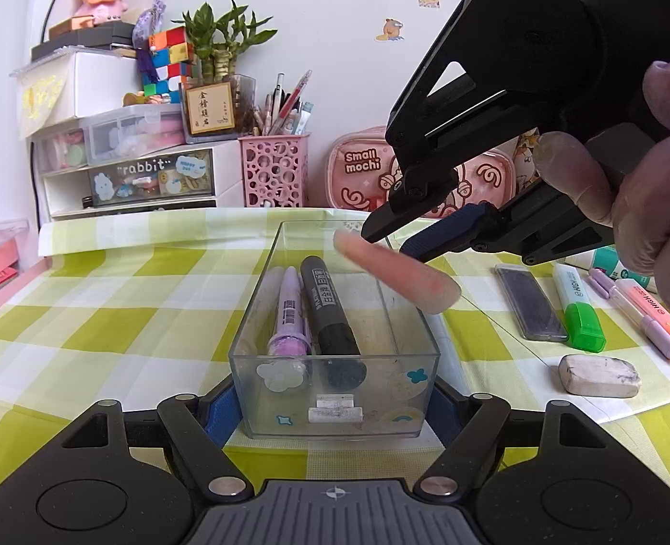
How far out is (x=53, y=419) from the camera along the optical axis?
125mm

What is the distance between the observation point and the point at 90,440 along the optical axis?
0.067 meters

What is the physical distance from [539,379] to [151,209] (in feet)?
1.163

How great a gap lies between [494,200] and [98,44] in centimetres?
49.7

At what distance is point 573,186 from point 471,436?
0.073 meters

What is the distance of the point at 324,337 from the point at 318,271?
0.070 meters

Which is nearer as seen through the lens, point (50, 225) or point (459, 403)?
point (459, 403)

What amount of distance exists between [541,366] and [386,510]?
163mm

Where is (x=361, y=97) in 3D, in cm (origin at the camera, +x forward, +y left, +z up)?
(42.4, -3.4, 22.6)

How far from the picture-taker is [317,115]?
43.4 centimetres

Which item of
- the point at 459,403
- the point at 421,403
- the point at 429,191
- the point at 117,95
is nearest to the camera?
the point at 459,403

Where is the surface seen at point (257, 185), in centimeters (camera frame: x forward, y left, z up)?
(40.7, 9.0, 10.3)

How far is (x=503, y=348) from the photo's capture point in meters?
0.188

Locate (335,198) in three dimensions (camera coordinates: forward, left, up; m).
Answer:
(0.392, 0.000, 0.082)

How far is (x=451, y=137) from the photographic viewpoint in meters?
0.116

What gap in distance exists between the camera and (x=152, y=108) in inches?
11.84

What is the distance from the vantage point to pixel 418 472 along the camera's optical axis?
118mm

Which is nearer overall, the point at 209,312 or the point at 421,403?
the point at 421,403

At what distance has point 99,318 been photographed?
214mm

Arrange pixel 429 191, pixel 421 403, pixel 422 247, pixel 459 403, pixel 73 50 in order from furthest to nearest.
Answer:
pixel 73 50
pixel 422 247
pixel 429 191
pixel 421 403
pixel 459 403

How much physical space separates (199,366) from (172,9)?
0.469 meters

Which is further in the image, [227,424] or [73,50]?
[73,50]

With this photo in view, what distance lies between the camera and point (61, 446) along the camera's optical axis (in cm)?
5.8
